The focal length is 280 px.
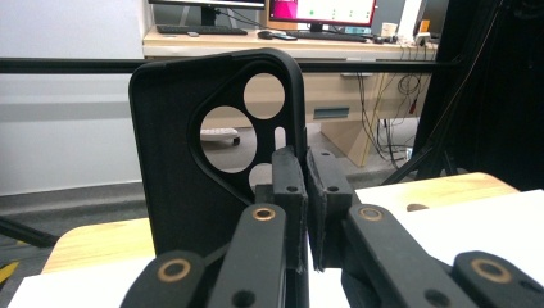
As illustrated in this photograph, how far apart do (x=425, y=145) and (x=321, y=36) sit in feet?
2.663

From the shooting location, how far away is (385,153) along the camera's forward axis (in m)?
1.818

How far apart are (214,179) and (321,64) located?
985mm

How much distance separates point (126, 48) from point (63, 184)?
72.3 cm

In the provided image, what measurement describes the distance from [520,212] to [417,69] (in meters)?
0.883

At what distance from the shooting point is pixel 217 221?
0.167m

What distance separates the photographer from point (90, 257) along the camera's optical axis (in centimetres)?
34.7

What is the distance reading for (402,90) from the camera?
5.274 feet

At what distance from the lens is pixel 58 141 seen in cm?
119.9

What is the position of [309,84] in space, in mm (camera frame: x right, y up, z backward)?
(196, 355, -1427)

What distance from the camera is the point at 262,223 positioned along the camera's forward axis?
6.8 centimetres

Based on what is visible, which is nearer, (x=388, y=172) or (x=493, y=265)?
(x=493, y=265)

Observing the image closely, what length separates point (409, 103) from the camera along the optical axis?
1.666 m

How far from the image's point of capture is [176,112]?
155 mm

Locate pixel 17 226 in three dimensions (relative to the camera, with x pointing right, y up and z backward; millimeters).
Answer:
(-956, -276, -1036)

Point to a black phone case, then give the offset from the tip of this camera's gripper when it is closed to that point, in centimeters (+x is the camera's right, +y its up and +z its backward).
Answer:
[193,159], offset (-5.6, 0.3, -4.9)

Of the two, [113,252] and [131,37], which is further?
[131,37]

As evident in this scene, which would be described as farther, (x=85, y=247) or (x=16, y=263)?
(x=16, y=263)
